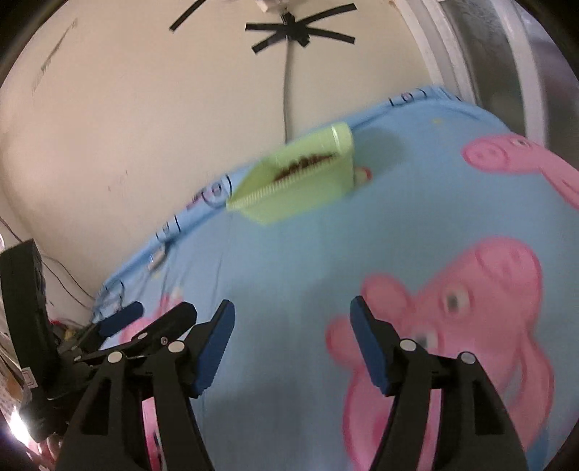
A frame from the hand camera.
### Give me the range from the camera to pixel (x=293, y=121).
Estimated at 38.4 centimeters.

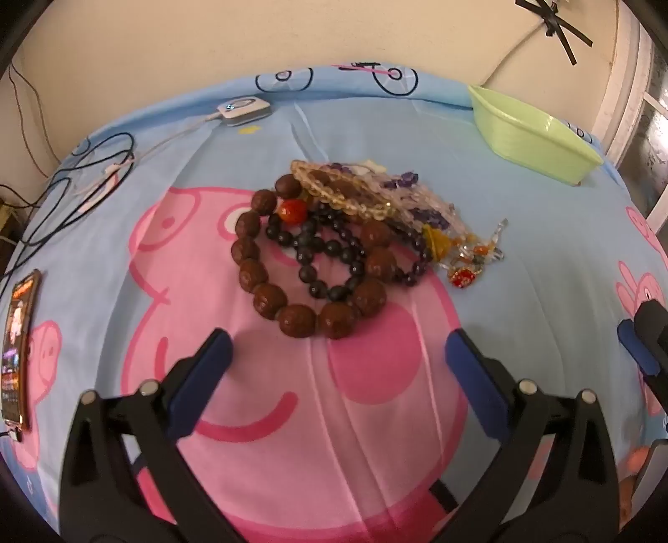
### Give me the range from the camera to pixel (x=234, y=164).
Estimated at 20.2 centimeters.

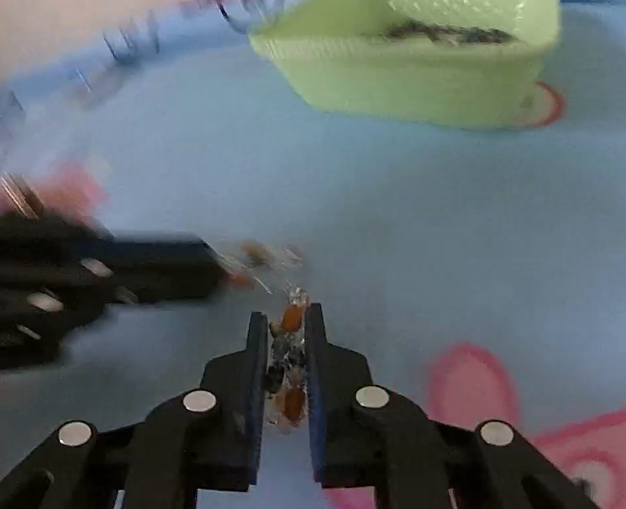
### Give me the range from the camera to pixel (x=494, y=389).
Estimated at 12.0 centimeters.

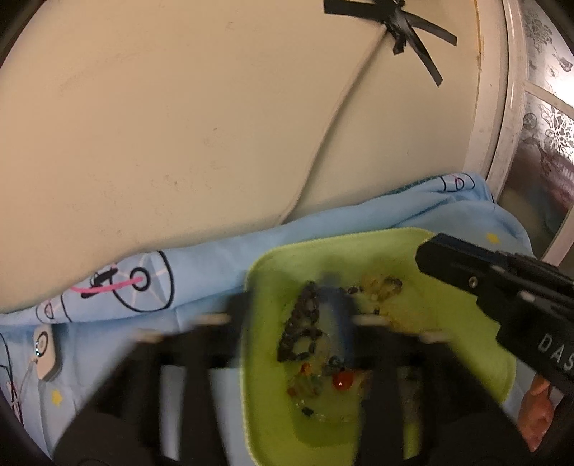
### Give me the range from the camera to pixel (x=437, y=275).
Estimated at 9.6 centimeters.

